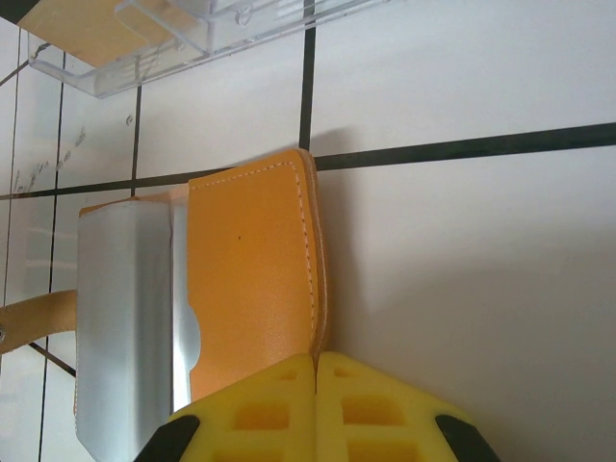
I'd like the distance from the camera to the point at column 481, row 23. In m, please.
0.078 metres
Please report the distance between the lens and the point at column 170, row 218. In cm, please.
13.9 centimetres
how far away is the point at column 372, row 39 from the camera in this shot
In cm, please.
9.5 centimetres
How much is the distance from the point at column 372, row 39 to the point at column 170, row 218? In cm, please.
9.1 centimetres
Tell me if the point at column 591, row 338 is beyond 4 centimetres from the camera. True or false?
True
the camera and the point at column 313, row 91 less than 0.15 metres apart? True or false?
True
